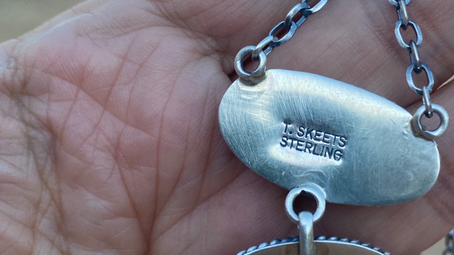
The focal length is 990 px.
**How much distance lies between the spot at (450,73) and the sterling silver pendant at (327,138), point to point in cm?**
~2.4 cm.

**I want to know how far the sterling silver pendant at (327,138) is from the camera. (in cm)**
~15.4 cm.

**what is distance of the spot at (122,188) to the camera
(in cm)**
~15.9 cm.

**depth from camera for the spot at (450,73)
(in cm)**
~16.2 cm.

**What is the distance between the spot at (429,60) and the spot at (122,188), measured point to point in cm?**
~5.3 cm.

